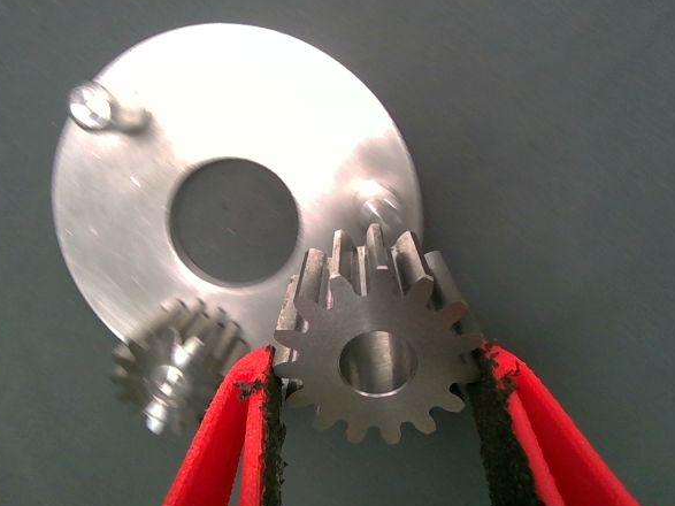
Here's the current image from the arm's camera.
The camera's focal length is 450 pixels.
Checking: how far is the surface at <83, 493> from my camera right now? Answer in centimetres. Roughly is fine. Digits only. 21
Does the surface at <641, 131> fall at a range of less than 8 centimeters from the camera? No.
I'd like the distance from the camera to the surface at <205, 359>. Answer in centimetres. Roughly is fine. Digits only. 15
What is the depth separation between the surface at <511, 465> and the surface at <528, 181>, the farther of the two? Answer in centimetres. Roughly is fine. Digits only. 9
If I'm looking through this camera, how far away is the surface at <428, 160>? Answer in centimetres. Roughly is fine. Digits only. 16
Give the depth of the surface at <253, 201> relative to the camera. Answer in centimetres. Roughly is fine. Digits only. 17
